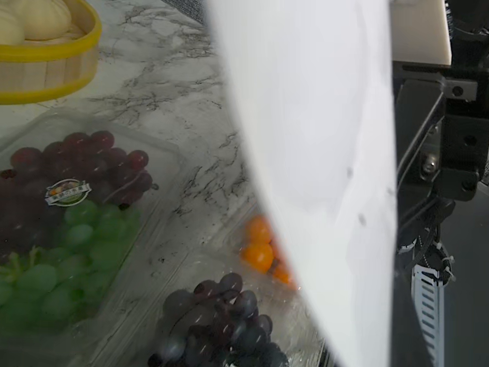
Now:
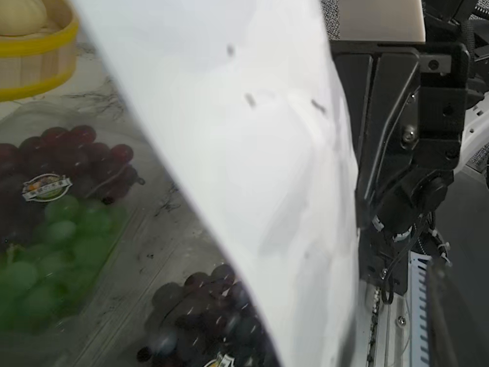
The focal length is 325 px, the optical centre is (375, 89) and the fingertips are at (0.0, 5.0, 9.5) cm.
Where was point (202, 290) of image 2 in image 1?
[211, 299]
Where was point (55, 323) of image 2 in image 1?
[71, 325]
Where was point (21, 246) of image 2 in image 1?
[42, 248]
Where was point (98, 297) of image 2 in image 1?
[112, 301]
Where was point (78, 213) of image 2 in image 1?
[96, 218]
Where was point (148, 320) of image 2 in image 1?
[158, 325]
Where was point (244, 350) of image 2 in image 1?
[249, 360]
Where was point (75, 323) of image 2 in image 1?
[90, 325]
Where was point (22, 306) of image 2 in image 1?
[42, 308]
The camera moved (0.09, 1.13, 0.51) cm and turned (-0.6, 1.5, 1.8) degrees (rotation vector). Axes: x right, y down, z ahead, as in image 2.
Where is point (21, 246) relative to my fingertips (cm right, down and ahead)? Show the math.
Match in image 1: (42, 248)
Lens distortion: small
Without the rotation = (42, 248) rotated by (0.6, -1.5, -1.8) degrees = (31, 259)
Parallax in y = 259 - 246 = 13 px
Pixels from centre = 259 - 89 = 170 px
Depth = (focal length · move down - pixels from centre · move ahead) / parallax = (325 · 1.13 - 170 · 0.51) / 13 = (367.25 - 86.7) / 13 = 280.55 / 13 = 21.6 cm
Right of the camera ≈ -23.7 cm
Down from the camera ≈ 9.7 cm
Offset = (right, down, depth) - fingertips = (-23.7, 9.7, 21.6) - (0.0, 5.0, 9.5) = (-23.7, 4.7, 12.1) cm
Between the fingers? no
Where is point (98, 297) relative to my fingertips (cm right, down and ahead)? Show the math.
Match in image 1: (112, 301)
Lens distortion: small
Without the rotation = (112, 301) rotated by (0.6, -1.5, -1.8) degrees = (106, 309)
Parallax in y = 309 - 297 = 12 px
Pixels from centre = 309 - 89 = 220 px
Depth = (focal length · move down - pixels from centre · move ahead) / parallax = (325 · 1.13 - 220 · 0.51) / 12 = (367.25 - 112.2) / 12 = 255.05 / 12 = 21.3 cm
Right of the camera ≈ -18.3 cm
Down from the camera ≈ 12.8 cm
Offset = (right, down, depth) - fingertips = (-18.3, 12.8, 21.3) - (0.0, 5.0, 9.5) = (-18.3, 7.8, 11.8) cm
Between the fingers? no
